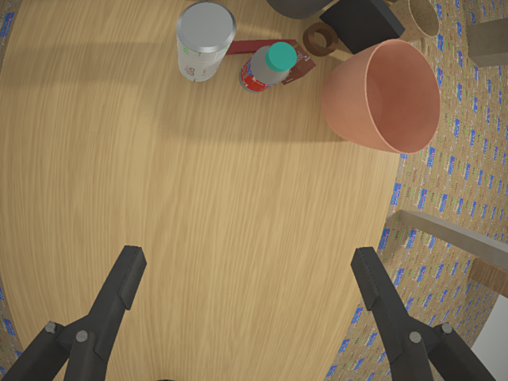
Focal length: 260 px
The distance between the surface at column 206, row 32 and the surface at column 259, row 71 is 0.083m.
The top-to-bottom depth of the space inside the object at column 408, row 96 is 0.118m.
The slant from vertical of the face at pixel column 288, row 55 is 90 deg.
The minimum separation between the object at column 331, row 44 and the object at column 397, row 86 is 0.021m.
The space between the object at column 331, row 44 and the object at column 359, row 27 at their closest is 0.010m.
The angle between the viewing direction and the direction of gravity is 19 deg.
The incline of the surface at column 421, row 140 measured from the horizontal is 89 deg.
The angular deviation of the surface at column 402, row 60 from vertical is 3 deg.
